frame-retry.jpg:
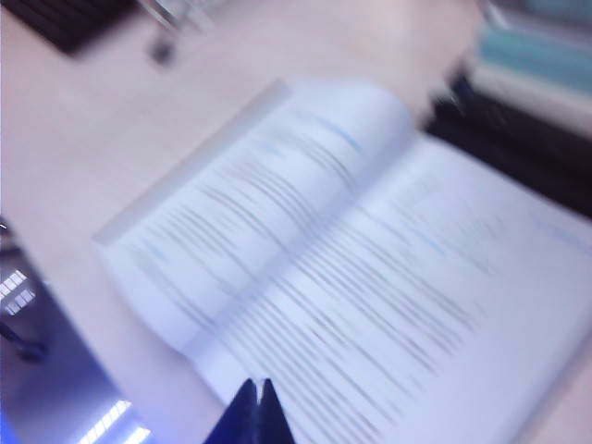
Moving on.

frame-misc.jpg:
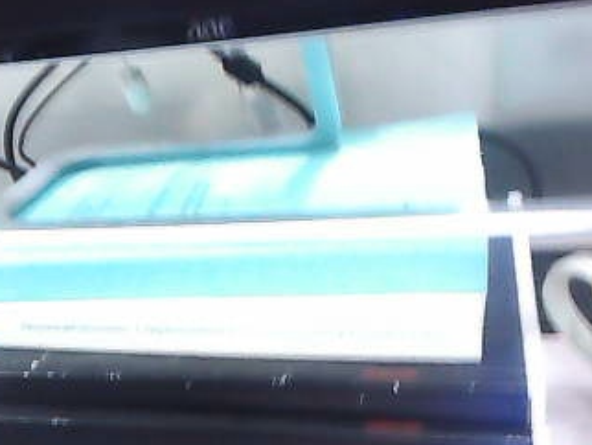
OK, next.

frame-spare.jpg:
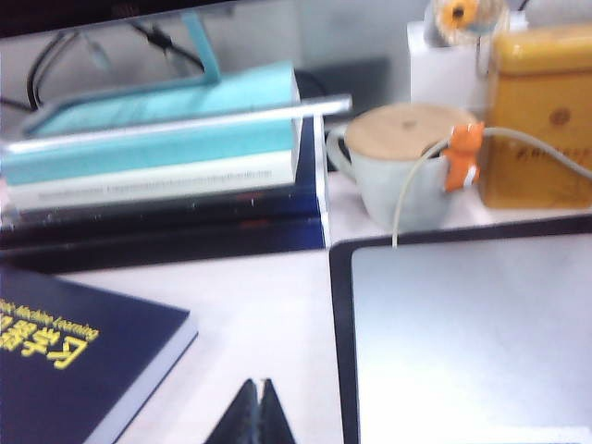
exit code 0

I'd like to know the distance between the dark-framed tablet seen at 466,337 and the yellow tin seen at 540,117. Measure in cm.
About 17.9 cm
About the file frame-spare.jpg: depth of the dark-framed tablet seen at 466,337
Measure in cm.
About 22.6 cm
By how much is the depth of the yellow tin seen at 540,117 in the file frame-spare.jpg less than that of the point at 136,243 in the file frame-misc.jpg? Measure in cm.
9.2 cm
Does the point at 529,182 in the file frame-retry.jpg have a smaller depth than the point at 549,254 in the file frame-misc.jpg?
Yes
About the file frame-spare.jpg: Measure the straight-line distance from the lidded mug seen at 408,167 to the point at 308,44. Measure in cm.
About 28.9 cm
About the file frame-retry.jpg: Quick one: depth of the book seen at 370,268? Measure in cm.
About 31.1 cm
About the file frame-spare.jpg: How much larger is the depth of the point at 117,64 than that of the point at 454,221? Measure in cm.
About 12.9 cm
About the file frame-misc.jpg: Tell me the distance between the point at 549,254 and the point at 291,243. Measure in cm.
About 20.5 cm
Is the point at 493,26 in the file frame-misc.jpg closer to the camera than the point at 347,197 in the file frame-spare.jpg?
No
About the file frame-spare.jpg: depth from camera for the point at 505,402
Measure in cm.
About 19.4 cm
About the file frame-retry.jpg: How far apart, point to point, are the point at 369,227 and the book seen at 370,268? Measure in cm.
About 3.5 cm
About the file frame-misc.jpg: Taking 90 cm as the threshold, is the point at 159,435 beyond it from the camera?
No
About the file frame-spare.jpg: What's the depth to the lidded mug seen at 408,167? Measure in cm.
About 30.0 cm
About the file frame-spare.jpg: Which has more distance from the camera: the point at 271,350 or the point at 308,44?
The point at 308,44
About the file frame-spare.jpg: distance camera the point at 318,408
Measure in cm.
About 23.2 cm
